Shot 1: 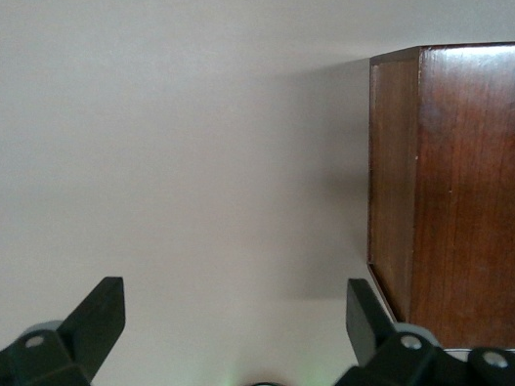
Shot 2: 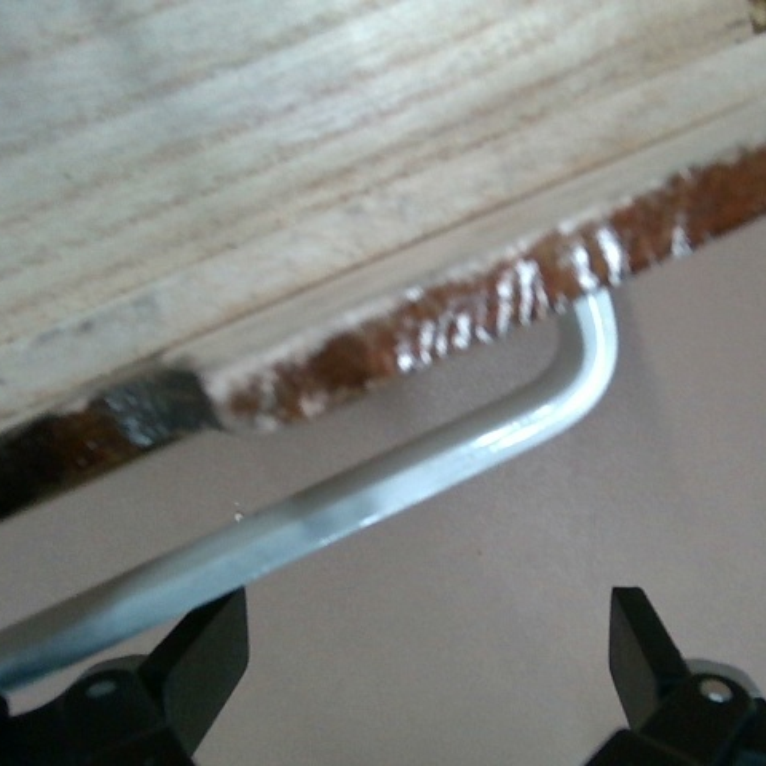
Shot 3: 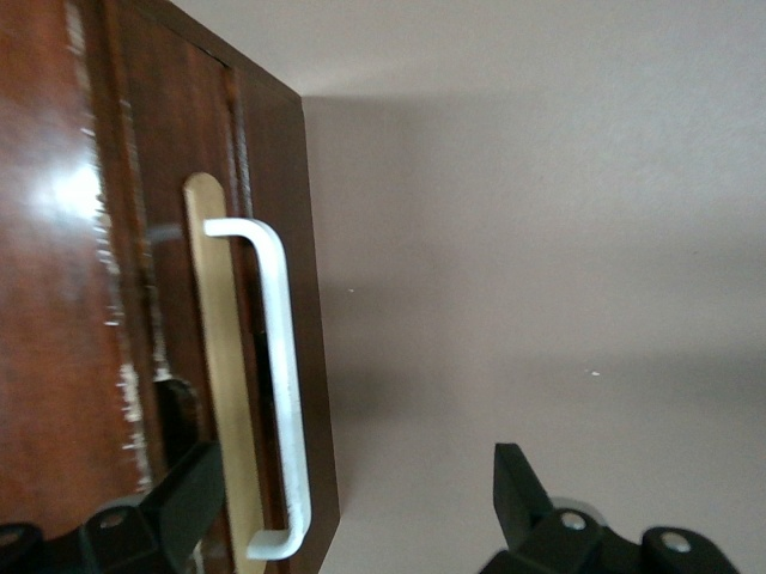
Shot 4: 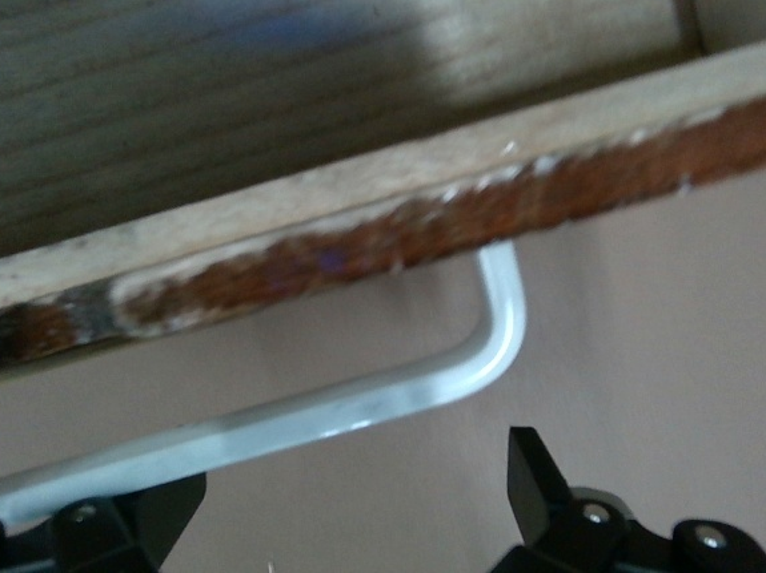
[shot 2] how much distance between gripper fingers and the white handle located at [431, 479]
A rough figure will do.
approximately 5 centimetres
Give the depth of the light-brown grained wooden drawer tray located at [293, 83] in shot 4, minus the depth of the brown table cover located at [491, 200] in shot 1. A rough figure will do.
-17 centimetres
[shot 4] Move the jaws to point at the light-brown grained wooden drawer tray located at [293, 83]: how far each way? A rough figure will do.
left by 3 centimetres; up by 14 centimetres
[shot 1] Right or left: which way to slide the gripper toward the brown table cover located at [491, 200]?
right
